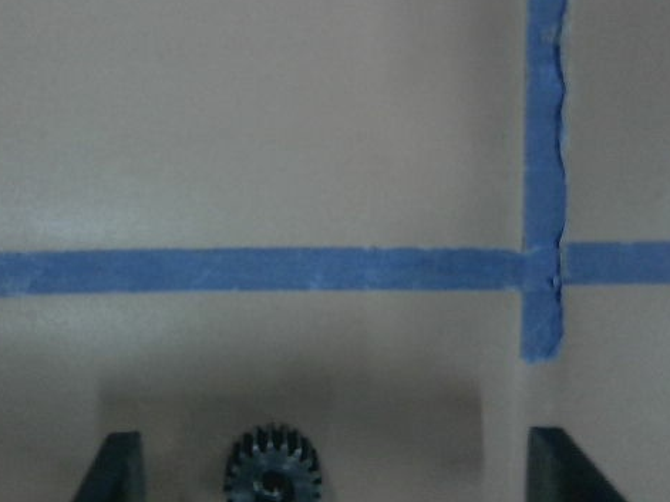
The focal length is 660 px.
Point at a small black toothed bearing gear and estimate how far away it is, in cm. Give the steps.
Position in the image: (273, 478)
Opposite edges: (225, 480), (320, 480)
Size in the image = 320 - 225 = 95 px
Actual size ~ 2.1 cm
Distance = focal length * actual size / size in the image = 660 * 2.1 / 95 = 14.6 cm
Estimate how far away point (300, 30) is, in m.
0.148
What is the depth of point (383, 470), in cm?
15.4
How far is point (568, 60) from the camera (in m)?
0.149
